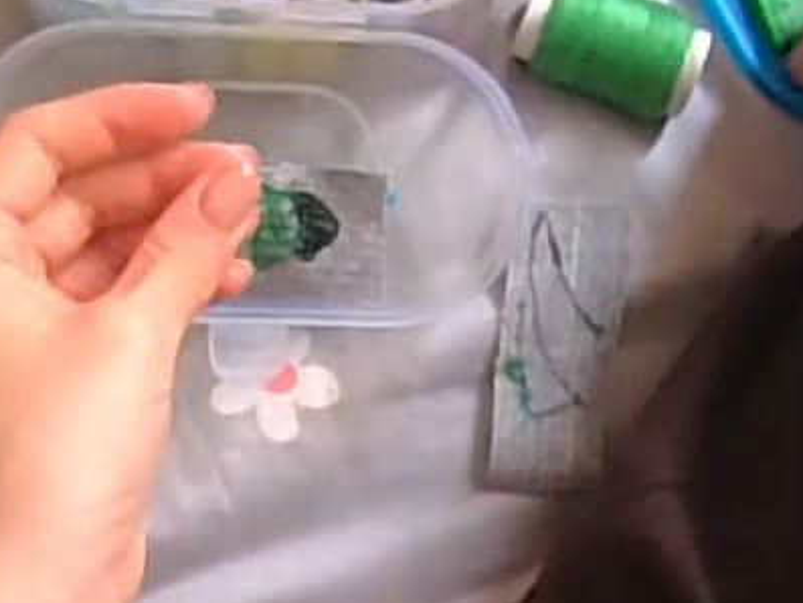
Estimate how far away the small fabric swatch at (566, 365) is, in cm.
44.0
